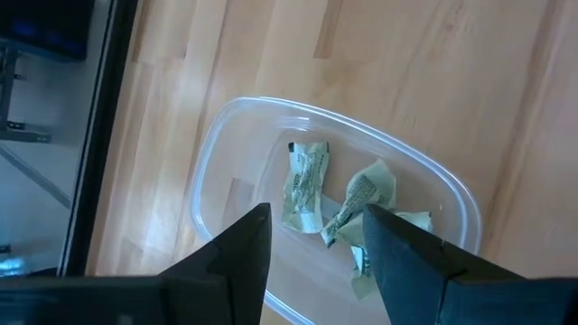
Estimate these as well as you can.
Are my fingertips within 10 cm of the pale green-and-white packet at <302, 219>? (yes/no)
Yes
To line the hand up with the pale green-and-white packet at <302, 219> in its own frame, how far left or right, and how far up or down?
0.4 cm to the left, 3.8 cm down
